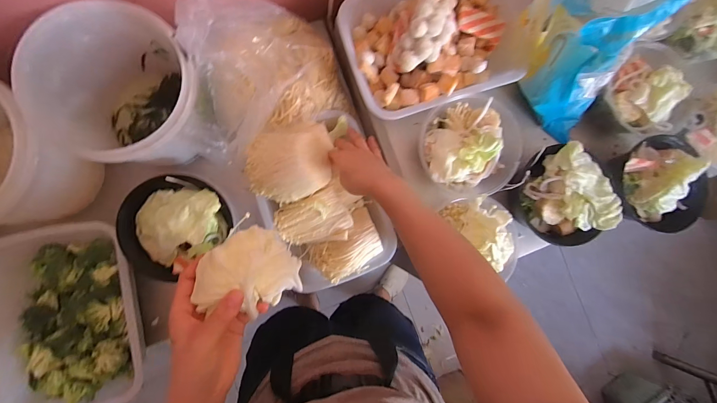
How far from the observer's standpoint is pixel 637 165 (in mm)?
532

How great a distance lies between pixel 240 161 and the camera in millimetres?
520

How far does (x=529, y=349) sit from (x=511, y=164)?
0.31 meters

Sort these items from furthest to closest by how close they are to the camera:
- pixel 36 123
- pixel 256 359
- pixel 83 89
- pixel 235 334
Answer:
pixel 256 359, pixel 83 89, pixel 36 123, pixel 235 334

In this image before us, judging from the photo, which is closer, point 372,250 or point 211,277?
point 211,277

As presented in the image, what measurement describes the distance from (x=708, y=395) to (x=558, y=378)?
1.92m

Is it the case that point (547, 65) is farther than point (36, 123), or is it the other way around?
point (547, 65)

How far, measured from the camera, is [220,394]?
0.33m

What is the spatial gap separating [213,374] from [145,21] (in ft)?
1.79

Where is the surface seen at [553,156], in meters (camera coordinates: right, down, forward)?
(0.318, -0.073, 0.518)

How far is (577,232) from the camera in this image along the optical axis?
1.735 ft

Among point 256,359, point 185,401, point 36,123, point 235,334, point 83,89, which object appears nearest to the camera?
point 185,401

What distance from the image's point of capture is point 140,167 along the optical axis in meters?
0.64

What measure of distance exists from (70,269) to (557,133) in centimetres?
89.3

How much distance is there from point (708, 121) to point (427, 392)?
0.71 metres

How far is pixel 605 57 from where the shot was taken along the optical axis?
1.438ft

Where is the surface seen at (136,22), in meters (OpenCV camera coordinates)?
(-0.355, -0.287, 0.508)

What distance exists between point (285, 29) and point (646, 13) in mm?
513

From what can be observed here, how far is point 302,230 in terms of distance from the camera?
1.797ft

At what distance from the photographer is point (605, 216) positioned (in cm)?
50.9

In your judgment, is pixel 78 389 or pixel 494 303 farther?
pixel 78 389

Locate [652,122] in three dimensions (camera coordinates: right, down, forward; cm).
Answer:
(53.1, -14.3, 57.3)

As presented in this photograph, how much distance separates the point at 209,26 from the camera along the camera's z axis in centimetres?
38.1
